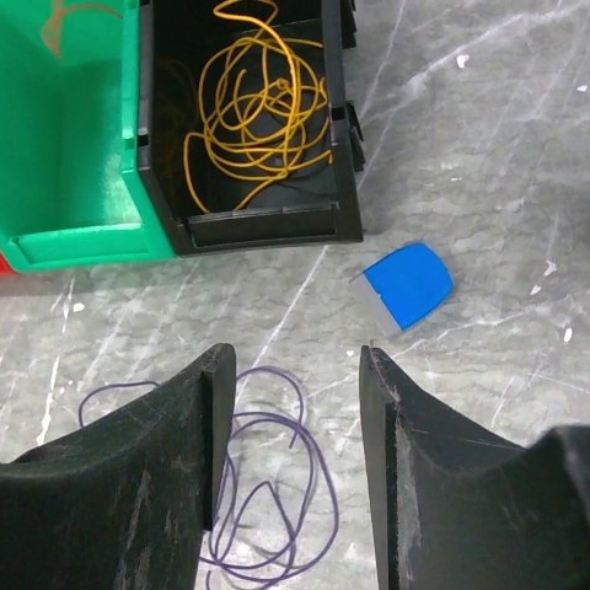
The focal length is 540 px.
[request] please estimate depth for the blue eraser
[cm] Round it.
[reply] 31 centimeters
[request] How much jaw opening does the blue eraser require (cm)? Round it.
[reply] 5 centimeters
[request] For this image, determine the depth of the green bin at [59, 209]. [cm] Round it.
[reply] 39 centimeters
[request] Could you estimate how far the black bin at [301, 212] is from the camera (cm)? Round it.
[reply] 31 centimeters
